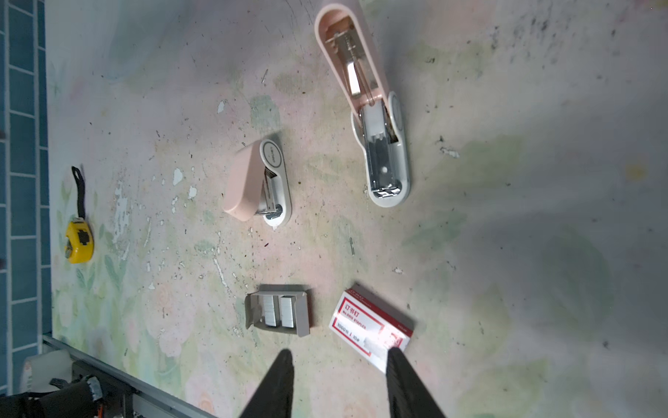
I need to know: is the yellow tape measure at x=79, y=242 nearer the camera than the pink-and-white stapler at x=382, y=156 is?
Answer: no
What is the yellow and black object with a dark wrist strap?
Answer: A tape measure
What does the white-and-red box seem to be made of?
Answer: Thin cardboard
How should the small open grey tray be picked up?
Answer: Keep it level and grip it gently by its outer sides so its contents don't spill.
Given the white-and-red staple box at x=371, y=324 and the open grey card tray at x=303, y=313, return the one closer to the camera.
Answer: the white-and-red staple box
